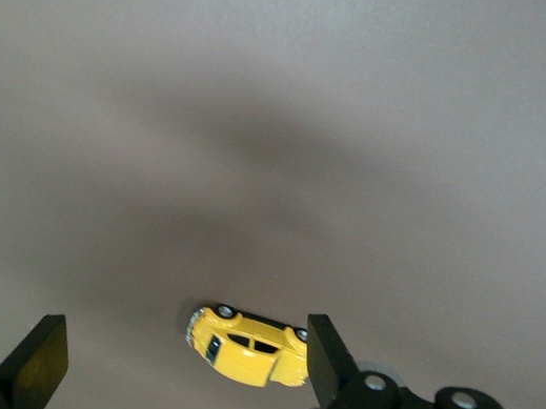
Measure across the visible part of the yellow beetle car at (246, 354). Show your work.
Physical size ≈ 5.2 cm
Opposite edges: (238, 381), (258, 317)
Size in pixels = √((258 - 238)² + (381 - 317)²) = 67 px
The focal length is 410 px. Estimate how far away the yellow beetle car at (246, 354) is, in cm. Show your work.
Distance = focal length × physical size / size in pixels = 410 × 5.2 / 67 = 31.8 cm
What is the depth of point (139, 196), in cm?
31.9
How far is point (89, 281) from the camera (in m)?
0.352
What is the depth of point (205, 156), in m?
0.302
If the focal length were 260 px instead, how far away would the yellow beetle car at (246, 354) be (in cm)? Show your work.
Distance = focal length × physical size / size in pixels = 260 × 5.2 / 67 = 20.2 cm
